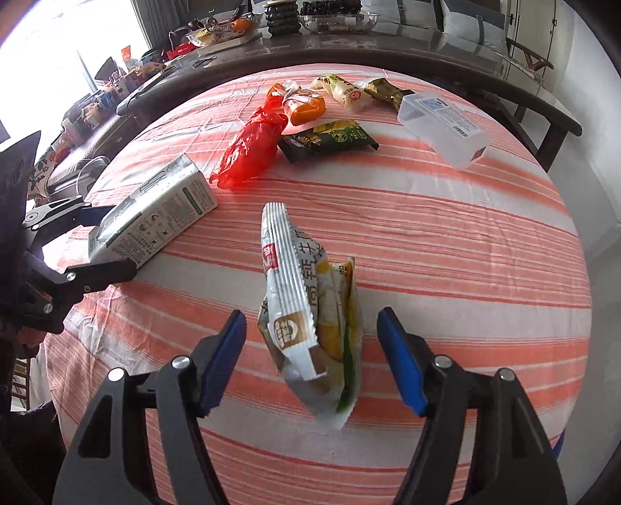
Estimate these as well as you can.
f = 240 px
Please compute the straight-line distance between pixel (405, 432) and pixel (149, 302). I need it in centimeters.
~19.3 centimeters
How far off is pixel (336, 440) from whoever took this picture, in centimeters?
10.1 centimeters from the camera.
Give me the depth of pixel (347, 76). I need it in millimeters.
Somewhere near 301 millimeters.
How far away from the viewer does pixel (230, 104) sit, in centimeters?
Maybe 28.9 centimeters.
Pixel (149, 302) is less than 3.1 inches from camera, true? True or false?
False.
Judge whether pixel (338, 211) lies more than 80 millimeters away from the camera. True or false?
True.
